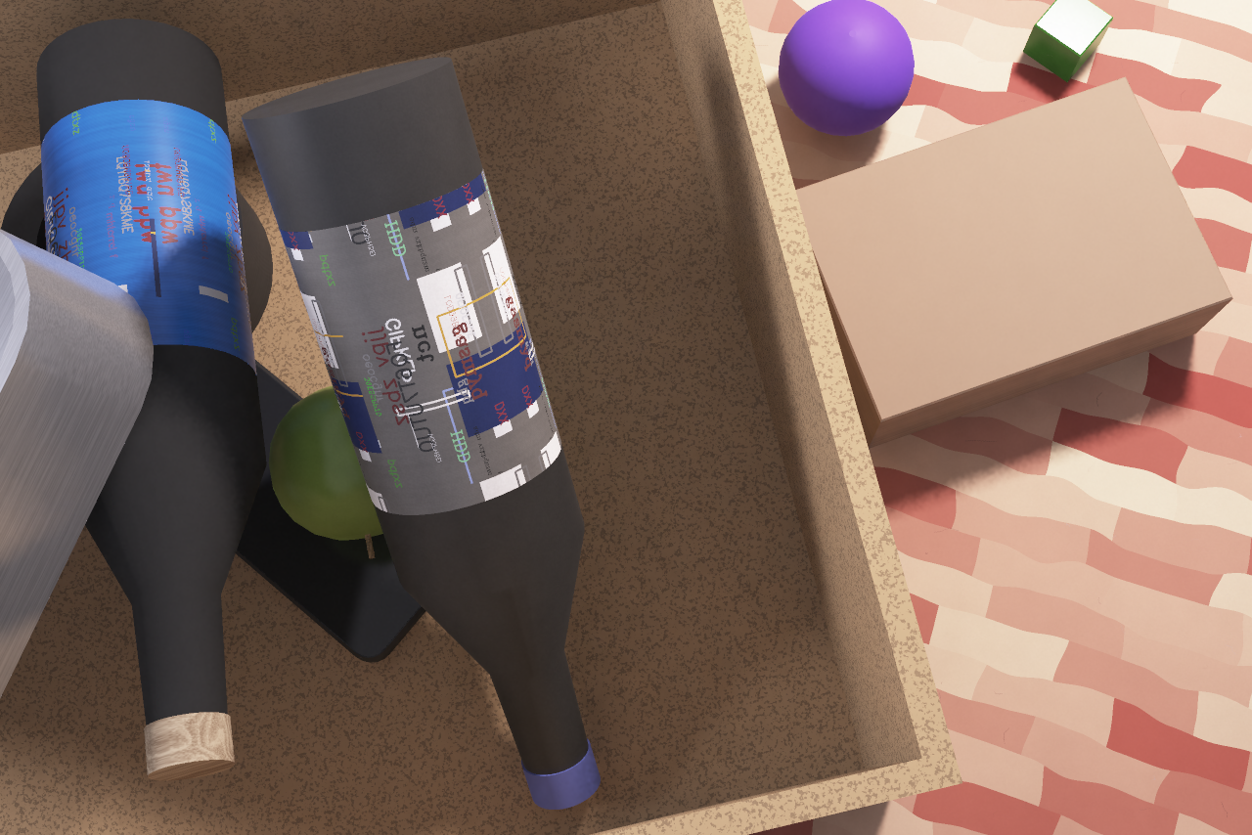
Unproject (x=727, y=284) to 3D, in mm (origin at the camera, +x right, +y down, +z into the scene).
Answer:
(47, -62, 687)

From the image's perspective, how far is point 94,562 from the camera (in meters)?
0.668

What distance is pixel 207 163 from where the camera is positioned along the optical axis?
59.4 centimetres

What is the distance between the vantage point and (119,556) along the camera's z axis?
536mm

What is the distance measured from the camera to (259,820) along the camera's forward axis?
25.01 inches

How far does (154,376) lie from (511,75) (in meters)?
0.263

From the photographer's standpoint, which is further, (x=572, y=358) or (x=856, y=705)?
(x=572, y=358)

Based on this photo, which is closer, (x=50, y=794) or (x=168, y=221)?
(x=168, y=221)

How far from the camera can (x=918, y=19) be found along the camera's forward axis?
0.720 meters

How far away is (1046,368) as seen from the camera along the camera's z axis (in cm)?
62.9

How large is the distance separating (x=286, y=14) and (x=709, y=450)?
275 mm

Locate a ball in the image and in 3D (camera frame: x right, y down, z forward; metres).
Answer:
[846,66], at (0.098, -0.155, 0.651)

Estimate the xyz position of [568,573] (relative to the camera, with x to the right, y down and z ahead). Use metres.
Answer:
(-0.022, 0.060, 0.566)

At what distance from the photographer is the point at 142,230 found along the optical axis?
0.563 m

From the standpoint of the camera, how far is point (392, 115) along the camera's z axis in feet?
1.596

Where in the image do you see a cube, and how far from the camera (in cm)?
(1067, 35), 68.5 cm

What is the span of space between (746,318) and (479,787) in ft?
0.791

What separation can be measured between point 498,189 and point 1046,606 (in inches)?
12.53

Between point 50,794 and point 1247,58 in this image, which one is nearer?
point 50,794
